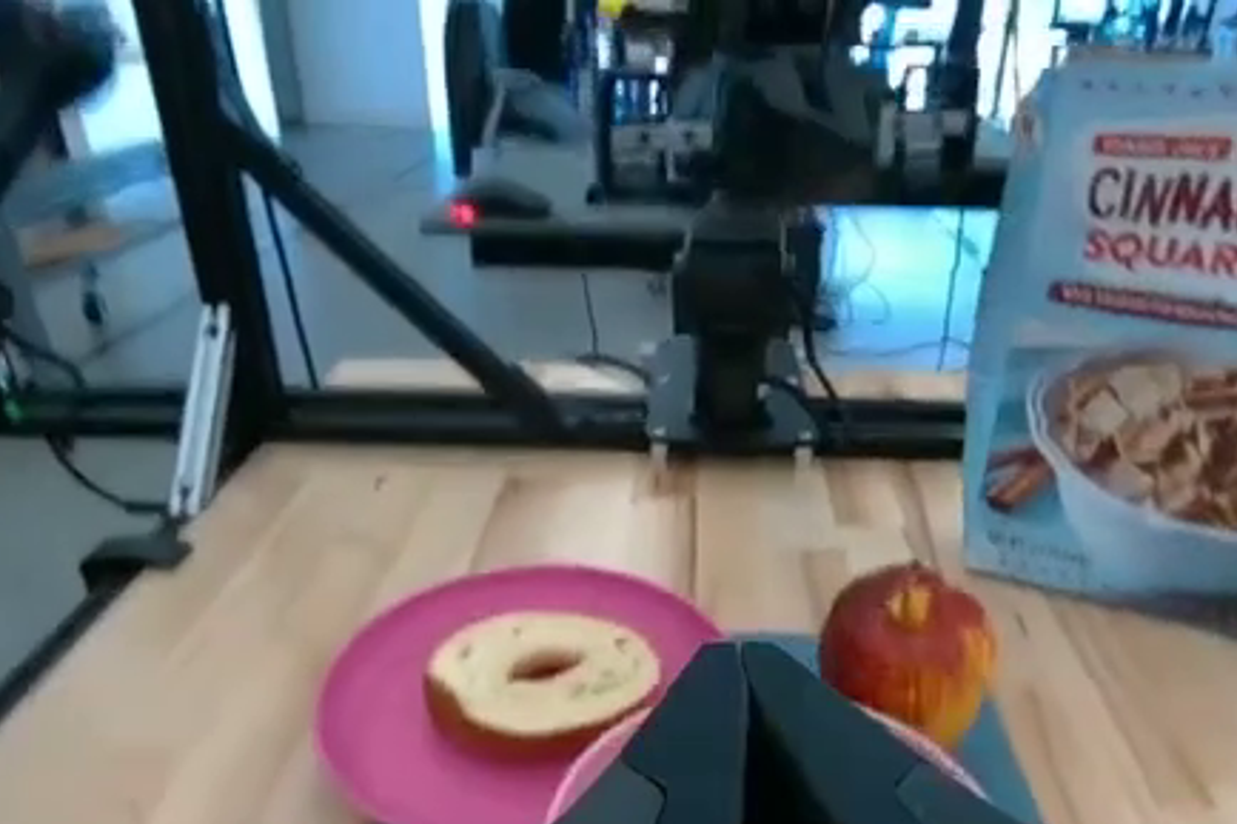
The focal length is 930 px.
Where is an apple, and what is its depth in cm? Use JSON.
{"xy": [904, 637], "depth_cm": 38.0}
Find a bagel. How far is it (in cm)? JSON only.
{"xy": [537, 674], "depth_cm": 44.5}
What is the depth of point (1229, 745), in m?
0.437
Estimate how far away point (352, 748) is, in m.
0.408
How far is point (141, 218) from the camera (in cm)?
315.4
